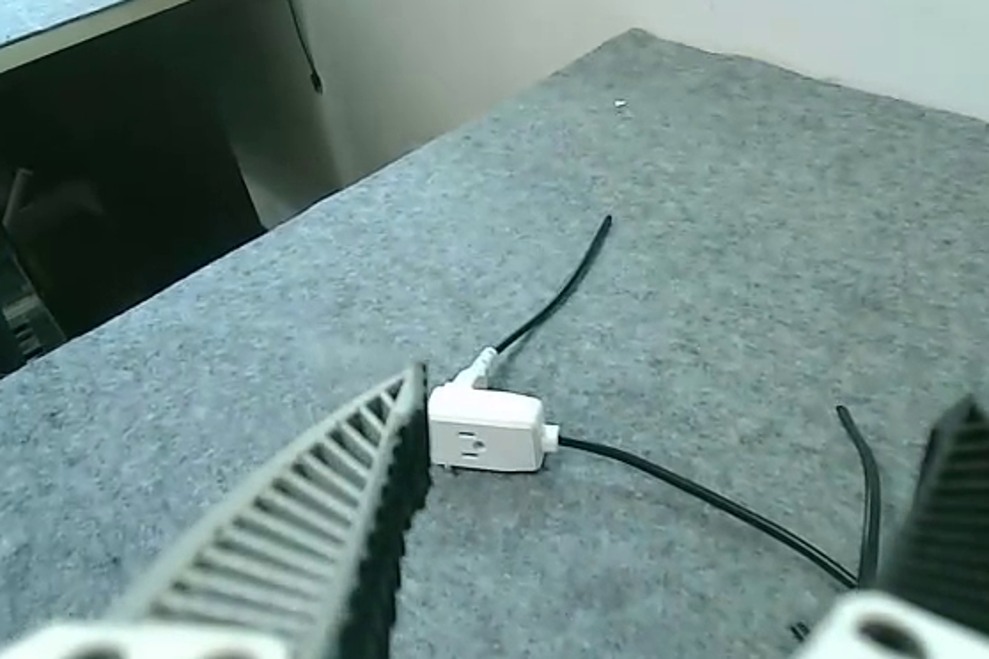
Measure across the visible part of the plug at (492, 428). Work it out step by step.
Actual size ≈ 3.2 cm
Opposite edges: (488, 470), (496, 393)
Size in the image = √((496 − 488)² + (470 − 393)²) = 77 px
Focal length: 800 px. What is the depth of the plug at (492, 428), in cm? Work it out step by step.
Depth = focal length × actual size ÷ size in the image = 800 × 3.2 ÷ 77 = 33.2 cm
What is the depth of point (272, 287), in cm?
46.9
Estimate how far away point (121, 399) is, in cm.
41.4
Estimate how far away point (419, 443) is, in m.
0.111
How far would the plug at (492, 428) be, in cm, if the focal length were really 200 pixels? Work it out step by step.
Depth = focal length × actual size ÷ size in the image = 200 × 3.2 ÷ 77 = 8.3 cm
